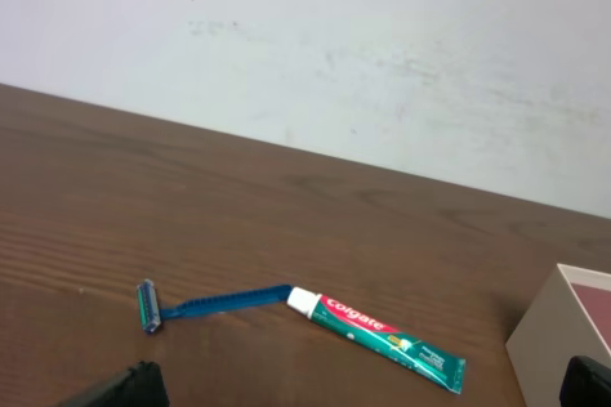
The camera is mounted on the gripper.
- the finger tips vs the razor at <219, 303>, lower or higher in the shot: lower
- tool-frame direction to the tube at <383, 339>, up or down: down
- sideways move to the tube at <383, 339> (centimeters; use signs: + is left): -2.2
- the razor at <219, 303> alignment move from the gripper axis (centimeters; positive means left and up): [10.4, -11.9]
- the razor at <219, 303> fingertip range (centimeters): 25.2
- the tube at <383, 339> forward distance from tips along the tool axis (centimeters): 17.7
